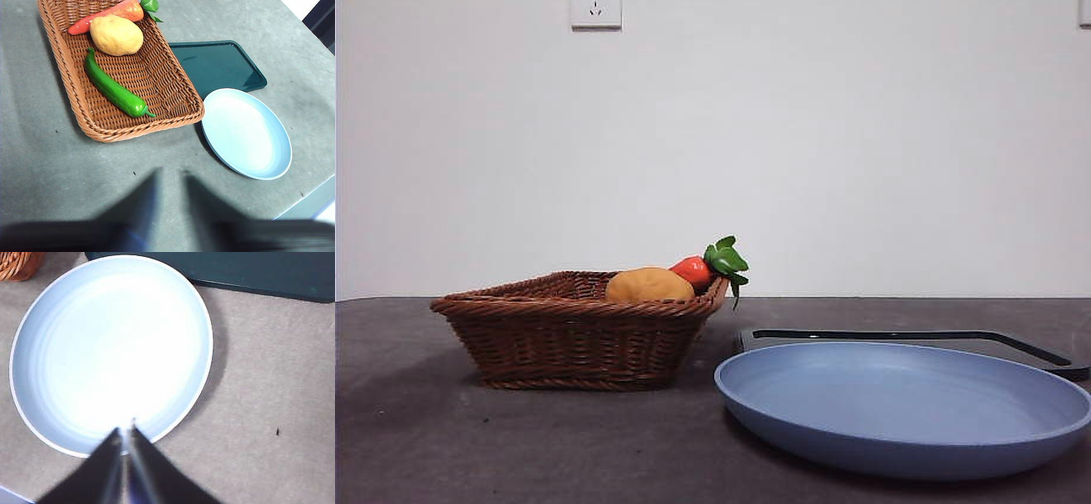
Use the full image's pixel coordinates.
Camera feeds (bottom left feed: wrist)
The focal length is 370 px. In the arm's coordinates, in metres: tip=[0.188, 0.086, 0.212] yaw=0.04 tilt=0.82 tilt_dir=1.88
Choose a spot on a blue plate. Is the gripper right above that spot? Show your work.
Blue plate: pixel (60, 342)
Where the gripper would land: (193, 498)
Error right in the image: about -0.127 m
Error up in the image: about 0.154 m
Image right, in the arm's axes = (cos(yaw), sin(yaw)) = (cos(0.04), sin(0.04)) = (0.999, 0.040)
Image up, in the arm's axes = (-sin(yaw), cos(yaw)) = (-0.040, 0.999)
Move = error right * image right + error up * image up = -0.127 * (0.999, 0.040) + 0.154 * (-0.040, 0.999) = (-0.133, 0.149) m
Target = tip + move = (0.188, 0.086) + (-0.133, 0.149) = (0.055, 0.235) m
Length of the move = sqrt((-0.133)^2 + 0.149^2) = 0.200 m
Lined up (within 0.02 m)? 0.200 >= 0.02, so no
